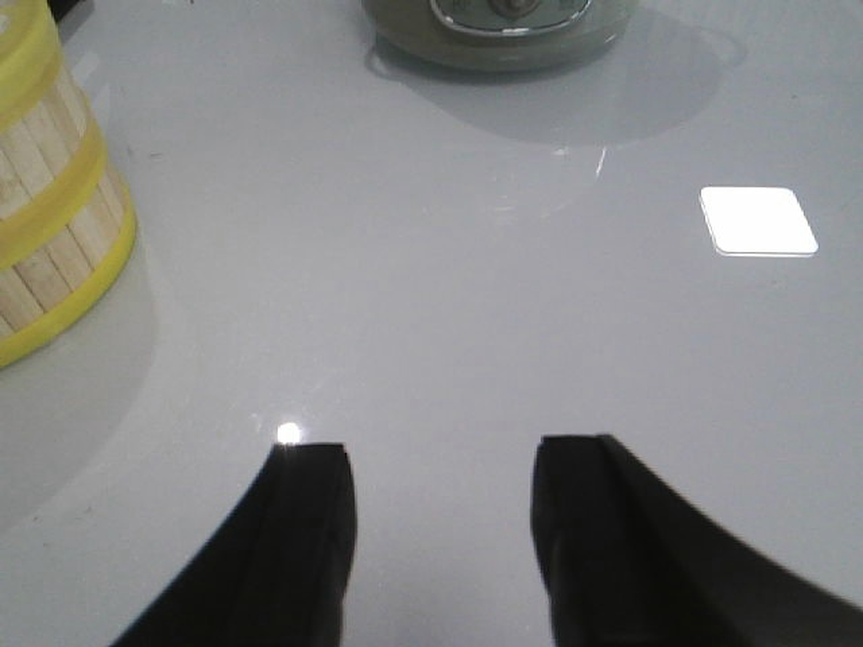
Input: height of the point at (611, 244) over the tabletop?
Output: 0 mm
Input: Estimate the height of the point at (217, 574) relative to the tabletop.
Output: 205 mm
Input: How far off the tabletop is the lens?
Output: 285 mm
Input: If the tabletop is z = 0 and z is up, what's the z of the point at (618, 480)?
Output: 195 mm
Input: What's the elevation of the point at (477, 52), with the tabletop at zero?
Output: 37 mm
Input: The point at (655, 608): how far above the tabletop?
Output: 207 mm
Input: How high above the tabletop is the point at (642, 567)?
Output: 204 mm
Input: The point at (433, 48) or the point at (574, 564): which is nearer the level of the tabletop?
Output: The point at (433, 48)
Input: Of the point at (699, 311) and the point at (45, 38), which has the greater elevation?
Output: The point at (45, 38)
